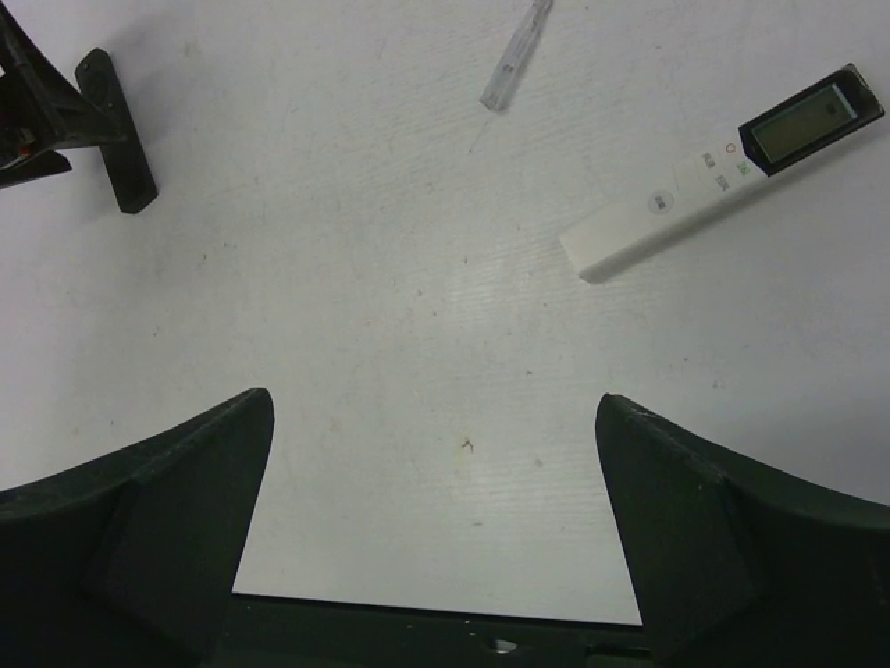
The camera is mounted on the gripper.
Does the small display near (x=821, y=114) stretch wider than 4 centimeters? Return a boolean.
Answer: False
